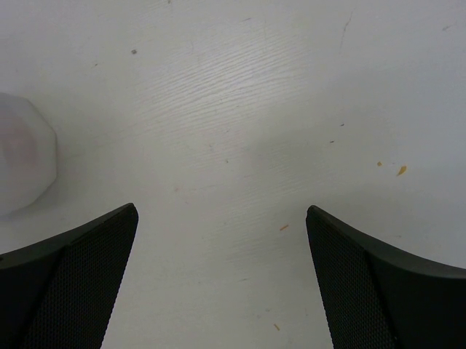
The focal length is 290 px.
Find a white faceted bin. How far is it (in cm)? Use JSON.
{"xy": [28, 139], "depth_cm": 35.2}
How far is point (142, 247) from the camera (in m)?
0.396
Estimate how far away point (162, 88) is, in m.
0.354
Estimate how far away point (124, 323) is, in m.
0.423
